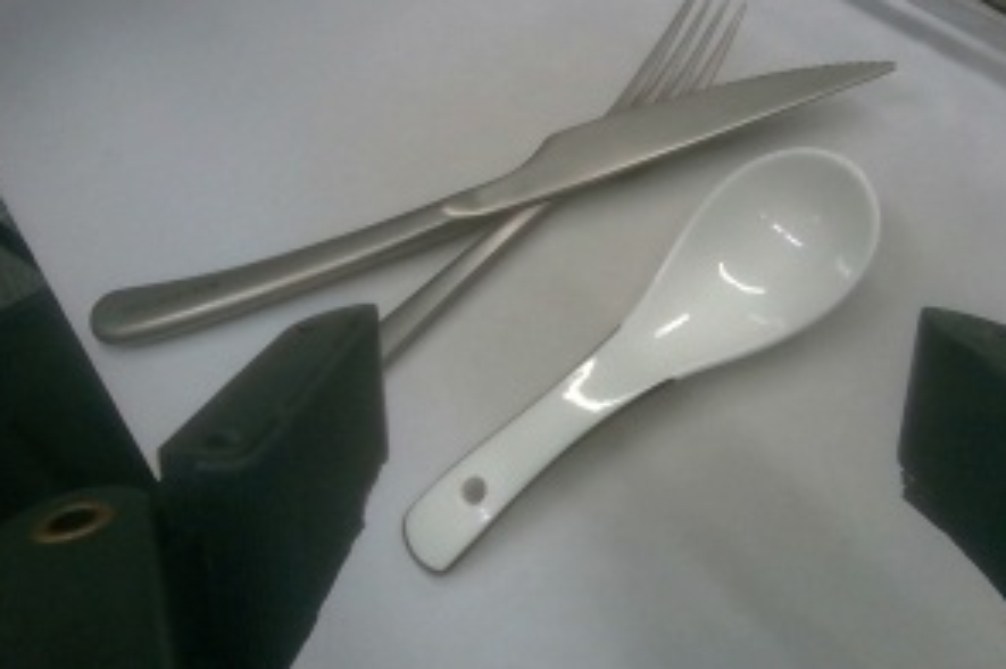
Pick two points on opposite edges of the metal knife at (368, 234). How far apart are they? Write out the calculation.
Physical size ≈ 22.0 cm
Opposite edges: (98, 331), (853, 62)
Size in the image = √((853 − 98)² + (331 − 62)²) = 801 px
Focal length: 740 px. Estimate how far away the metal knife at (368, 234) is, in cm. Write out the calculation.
Distance = focal length × physical size / size in the image = 740 × 22.0 / 801 = 20.3 cm
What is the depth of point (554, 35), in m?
0.245
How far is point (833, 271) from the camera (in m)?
0.171
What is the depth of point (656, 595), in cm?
15.7
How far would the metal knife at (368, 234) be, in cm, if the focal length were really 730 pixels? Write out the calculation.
Distance = focal length × physical size / size in the image = 730 × 22.0 / 801 = 20.0 cm
